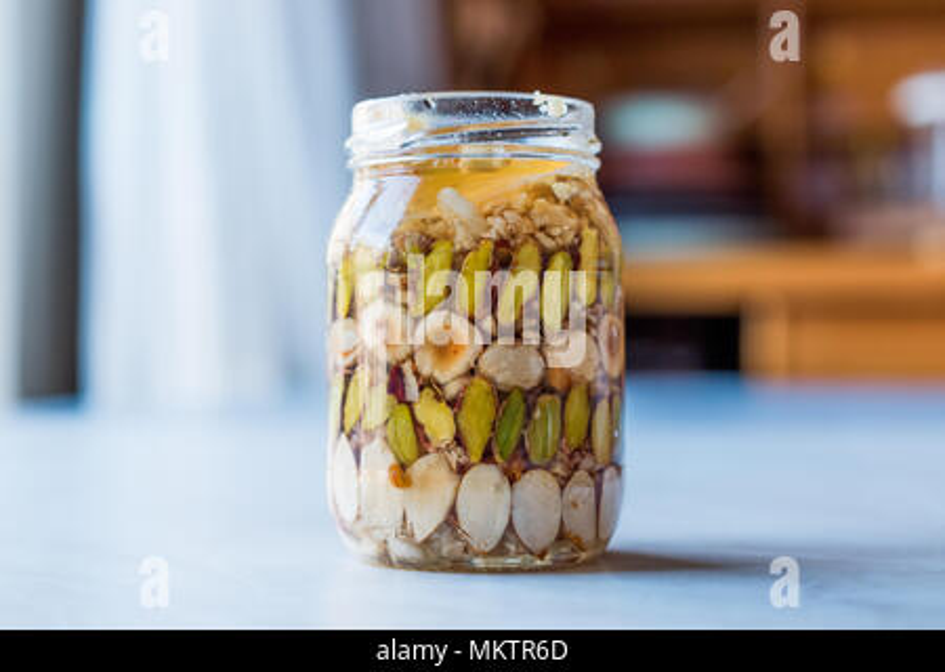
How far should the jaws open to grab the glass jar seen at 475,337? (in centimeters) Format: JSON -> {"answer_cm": 7.5}
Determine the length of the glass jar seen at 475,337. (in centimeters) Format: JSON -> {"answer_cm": 12.0}
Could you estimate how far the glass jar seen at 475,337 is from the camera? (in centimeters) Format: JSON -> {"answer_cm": 48.1}
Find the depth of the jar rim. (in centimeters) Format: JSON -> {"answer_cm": 49.5}
